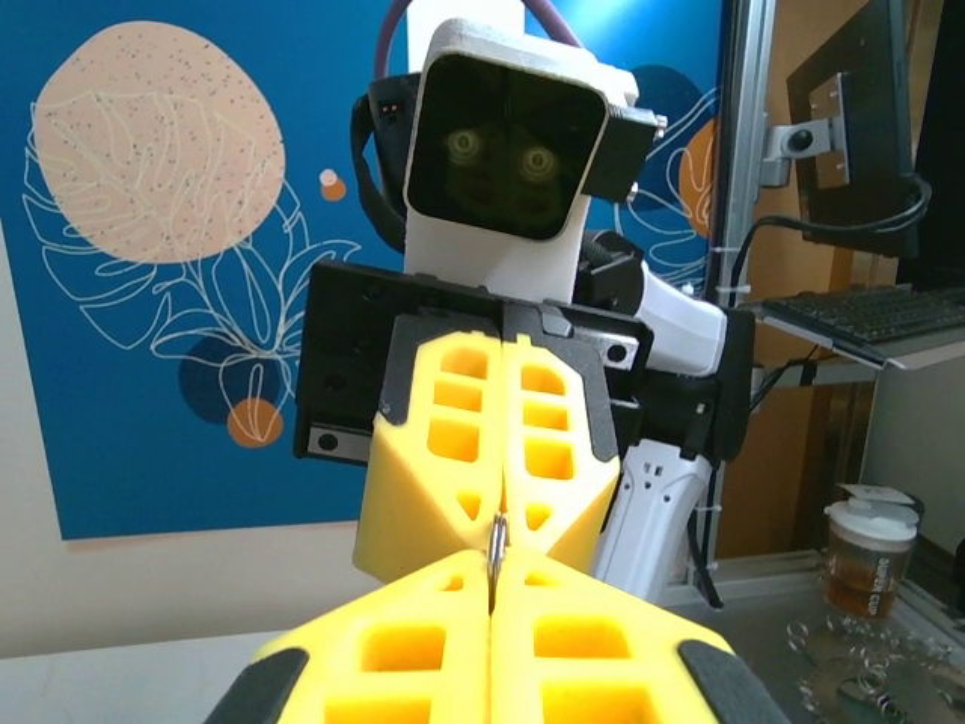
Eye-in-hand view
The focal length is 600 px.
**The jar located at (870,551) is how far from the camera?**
Roughly 70.5cm.

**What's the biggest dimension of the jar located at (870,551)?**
Looks like 14.4cm.

